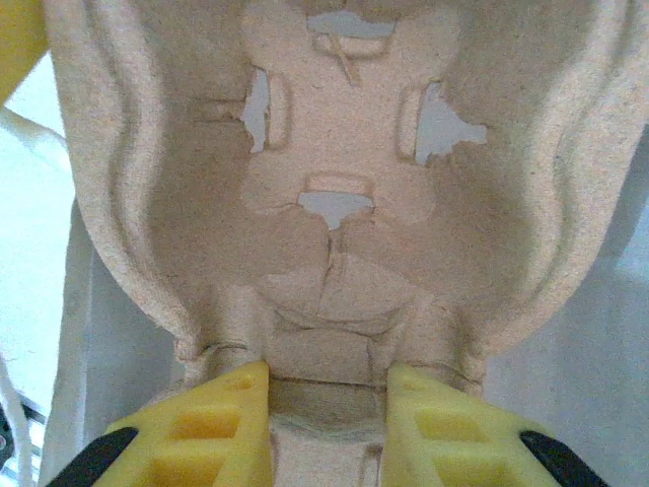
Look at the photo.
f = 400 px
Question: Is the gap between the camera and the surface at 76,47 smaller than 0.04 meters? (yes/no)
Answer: No

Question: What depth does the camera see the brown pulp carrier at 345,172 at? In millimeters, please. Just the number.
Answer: 114

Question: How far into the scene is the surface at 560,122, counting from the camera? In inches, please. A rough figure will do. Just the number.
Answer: 3

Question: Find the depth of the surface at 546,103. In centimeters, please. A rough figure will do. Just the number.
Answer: 7

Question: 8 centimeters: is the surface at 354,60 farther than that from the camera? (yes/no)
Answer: Yes

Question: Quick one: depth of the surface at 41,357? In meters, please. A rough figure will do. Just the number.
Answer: 0.37

